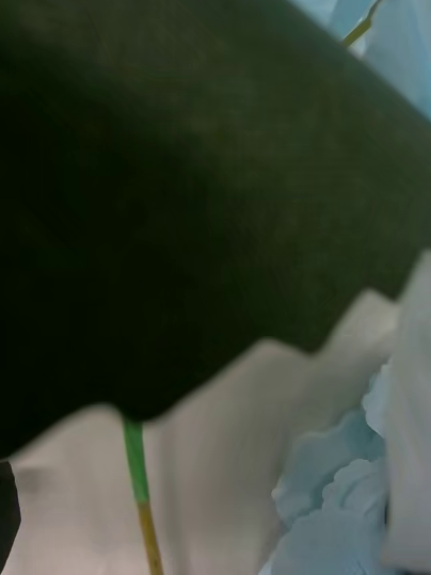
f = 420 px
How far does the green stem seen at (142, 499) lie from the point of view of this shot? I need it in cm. 11.9
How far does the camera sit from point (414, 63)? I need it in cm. 13.4
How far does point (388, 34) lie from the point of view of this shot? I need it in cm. 13.3
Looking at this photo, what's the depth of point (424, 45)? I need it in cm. 13.4
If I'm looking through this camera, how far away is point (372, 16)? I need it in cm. 13.2
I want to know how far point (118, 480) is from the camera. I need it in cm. 11.8
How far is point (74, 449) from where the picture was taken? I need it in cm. 11.5
